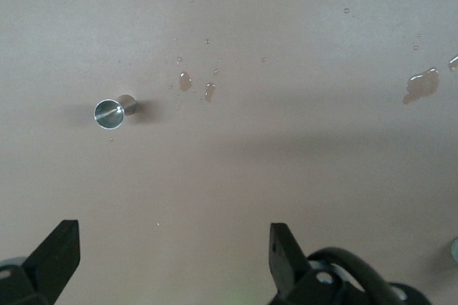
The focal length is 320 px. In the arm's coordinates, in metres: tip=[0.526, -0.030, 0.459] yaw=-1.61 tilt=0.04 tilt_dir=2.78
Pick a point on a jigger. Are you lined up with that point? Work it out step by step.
Jigger: at (112, 111)
Going straight down, the gripper lands at: (193, 117)
Offset right in the image ≈ -0.131 m
Offset up in the image ≈ 0.026 m
Image right, in the arm's axes = (cos(yaw), sin(yaw)) = (cos(-1.61), sin(-1.61)) = (-0.039, -0.999)
Image up, in the arm's axes = (-sin(yaw), cos(yaw)) = (0.999, -0.039)
Move = offset right · image right + offset up · image up = -0.131 · (-0.039, -0.999) + 0.026 · (0.999, -0.039) = (0.031, 0.130) m
Target = tip + move = (0.526, -0.030) + (0.031, 0.130) = (0.557, 0.100) m
Distance to move = √(0.031² + 0.130²) = 0.134 m
Lined up (within 0.02 m)? 0.134 ≥ 0.02, so no
